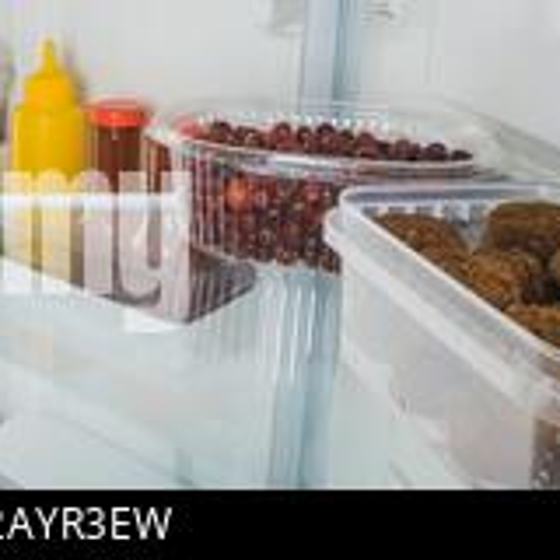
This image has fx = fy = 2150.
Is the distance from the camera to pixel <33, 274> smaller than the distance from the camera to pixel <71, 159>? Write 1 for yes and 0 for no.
1
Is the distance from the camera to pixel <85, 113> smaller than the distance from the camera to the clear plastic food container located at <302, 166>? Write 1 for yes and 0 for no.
0
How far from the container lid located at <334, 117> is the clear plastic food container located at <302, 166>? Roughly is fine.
Just about 99 mm.
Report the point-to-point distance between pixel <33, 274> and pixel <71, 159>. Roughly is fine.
Close to 181 mm.
